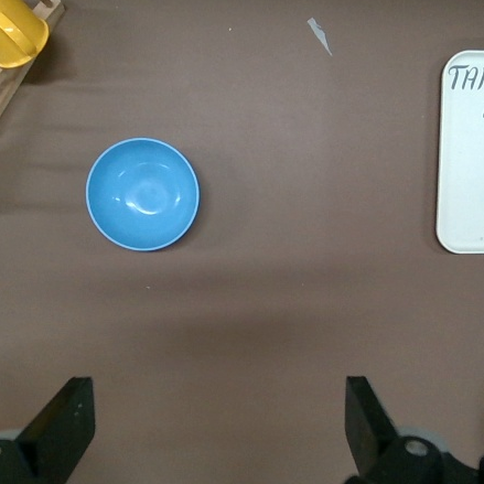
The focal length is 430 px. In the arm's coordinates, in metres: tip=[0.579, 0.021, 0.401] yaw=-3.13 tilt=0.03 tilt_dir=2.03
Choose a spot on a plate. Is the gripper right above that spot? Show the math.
Plate: pixel (142, 194)
Going straight down, the gripper lands at: (236, 236)
Error right in the image: about -0.117 m
Error up in the image: about 0.058 m
Image right, in the arm's axes = (cos(yaw), sin(yaw)) = (cos(-3.13), sin(-3.13)) = (-1.000, -0.012)
Image up, in the arm's axes = (-sin(yaw), cos(yaw)) = (0.012, -1.000)
Move = error right * image right + error up * image up = -0.117 * (-1.000, -0.012) + 0.058 * (0.012, -1.000) = (0.118, -0.057) m
Goal = tip + move = (0.579, 0.021) + (0.118, -0.057) = (0.697, -0.036) m
Length of the move = sqrt(0.118^2 + (-0.057)^2) = 0.131 m
Lined up (within 0.02 m)? 0.131 >= 0.02, so no
